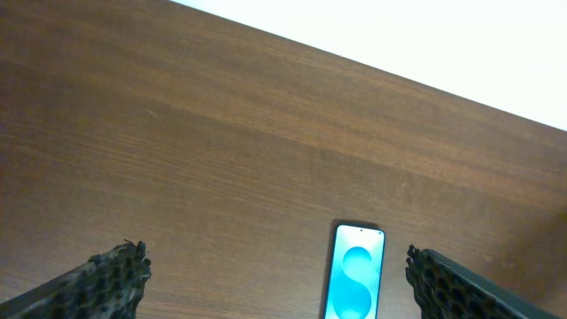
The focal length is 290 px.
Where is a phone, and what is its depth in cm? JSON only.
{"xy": [359, 240], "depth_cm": 41.1}
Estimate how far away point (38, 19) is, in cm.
37.5
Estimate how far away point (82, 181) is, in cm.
36.1
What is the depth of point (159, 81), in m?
0.395
